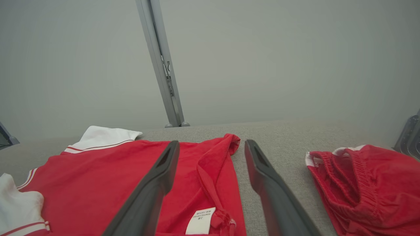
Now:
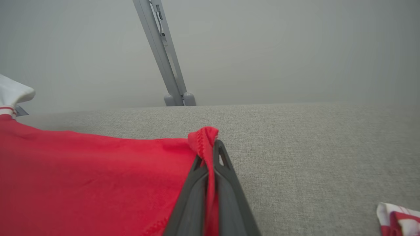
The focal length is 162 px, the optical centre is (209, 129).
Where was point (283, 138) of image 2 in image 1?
[258, 134]
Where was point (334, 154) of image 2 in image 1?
[285, 138]
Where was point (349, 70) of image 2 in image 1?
[295, 101]
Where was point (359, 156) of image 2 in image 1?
[297, 138]
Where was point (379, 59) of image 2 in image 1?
[312, 94]
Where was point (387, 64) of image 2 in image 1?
[317, 97]
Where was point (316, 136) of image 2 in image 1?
[276, 131]
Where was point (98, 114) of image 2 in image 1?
hidden
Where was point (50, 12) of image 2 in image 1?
[68, 54]
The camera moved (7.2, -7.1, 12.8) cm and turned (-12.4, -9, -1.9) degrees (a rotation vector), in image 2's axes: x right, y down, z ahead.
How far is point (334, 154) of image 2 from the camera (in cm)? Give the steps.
Same point in image 1: (285, 138)
Lens distortion: small
Without the rotation = (285, 138) rotated by (12.4, 9, 1.9) degrees = (320, 105)
Parallax in y = 105 − 154 = -49 px
Pixels from centre = 105 − 129 = -24 px
Depth = (focal length × move down − pixels from centre × move ahead) ÷ parallax = (162 × (-7.1) − (-24) × 12.8) ÷ (-49) = (-1150.2 − (-307.2)) ÷ (-49) = -843 ÷ (-49) = 17.2 cm
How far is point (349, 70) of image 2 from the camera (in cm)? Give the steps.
Same point in image 1: (295, 101)
Lens distortion: too large to triangulate
Estimated depth ≈ 41.9 cm
